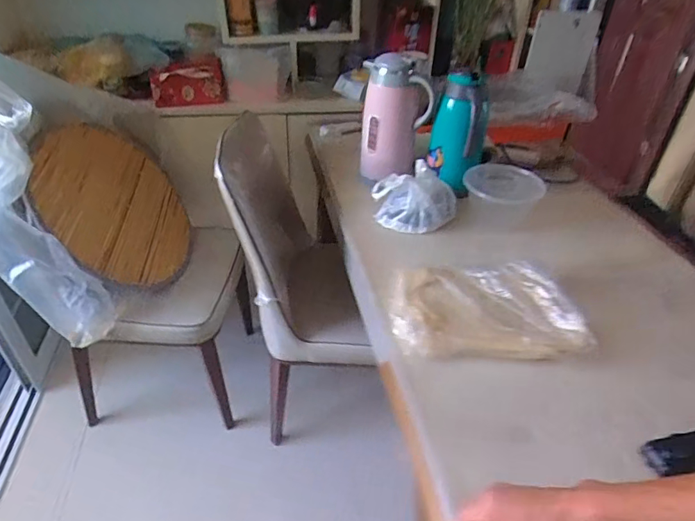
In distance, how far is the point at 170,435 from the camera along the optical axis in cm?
160.8

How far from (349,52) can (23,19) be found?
101.8 centimetres

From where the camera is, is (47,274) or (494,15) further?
(494,15)

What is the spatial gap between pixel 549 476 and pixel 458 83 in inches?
31.10

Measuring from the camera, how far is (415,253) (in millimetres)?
1026

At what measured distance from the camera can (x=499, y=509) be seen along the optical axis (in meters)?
0.47

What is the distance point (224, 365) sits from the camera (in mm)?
1654

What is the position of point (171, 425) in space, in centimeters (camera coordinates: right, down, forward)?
(-60.0, 56.1, 161.9)

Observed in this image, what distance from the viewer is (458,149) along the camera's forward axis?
113.0cm

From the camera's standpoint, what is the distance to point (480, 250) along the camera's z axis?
104.4 cm

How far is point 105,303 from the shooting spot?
1175 mm

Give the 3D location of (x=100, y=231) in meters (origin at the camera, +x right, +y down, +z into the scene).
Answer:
(-0.633, -0.075, 1.217)

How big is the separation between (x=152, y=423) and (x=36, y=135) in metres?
0.97

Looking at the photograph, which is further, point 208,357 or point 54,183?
point 208,357

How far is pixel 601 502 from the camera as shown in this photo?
433mm

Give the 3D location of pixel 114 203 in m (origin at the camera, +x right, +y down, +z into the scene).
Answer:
(-0.616, -0.152, 1.257)

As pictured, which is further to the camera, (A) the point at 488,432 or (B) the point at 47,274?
(B) the point at 47,274

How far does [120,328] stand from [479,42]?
1.47m

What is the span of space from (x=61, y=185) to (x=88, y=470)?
2.873 ft

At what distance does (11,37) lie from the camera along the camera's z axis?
1.46 meters

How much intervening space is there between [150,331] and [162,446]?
572mm

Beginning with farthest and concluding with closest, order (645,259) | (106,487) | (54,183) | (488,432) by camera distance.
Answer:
(106,487) > (54,183) > (645,259) > (488,432)

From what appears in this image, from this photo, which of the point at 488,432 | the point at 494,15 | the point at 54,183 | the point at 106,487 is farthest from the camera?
the point at 494,15
